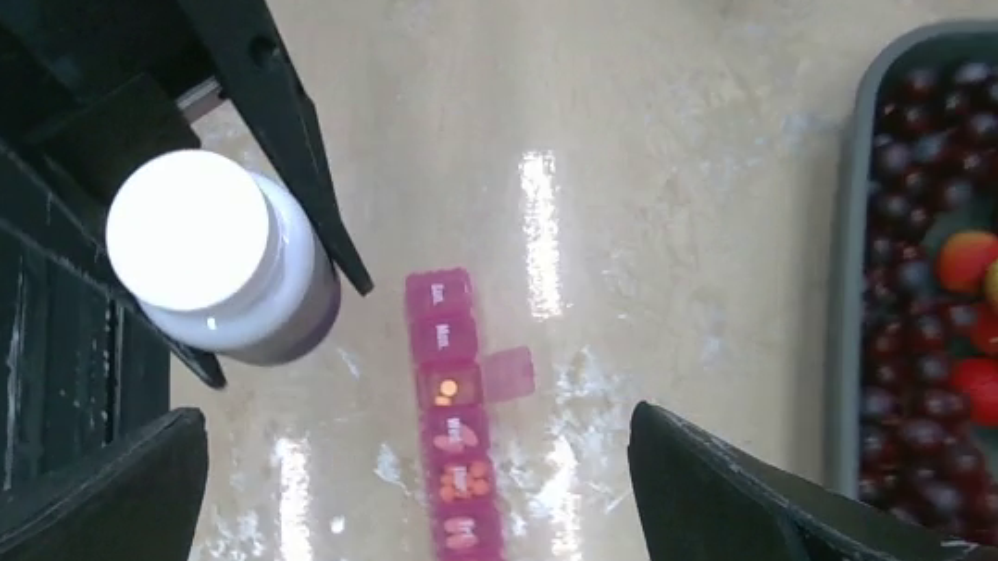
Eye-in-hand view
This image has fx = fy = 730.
**Question:** Quick sanity check: is the bottle at pixel (215, 249) closer than 0.04m to the end effector tips? (Y/N)
**Answer:** N

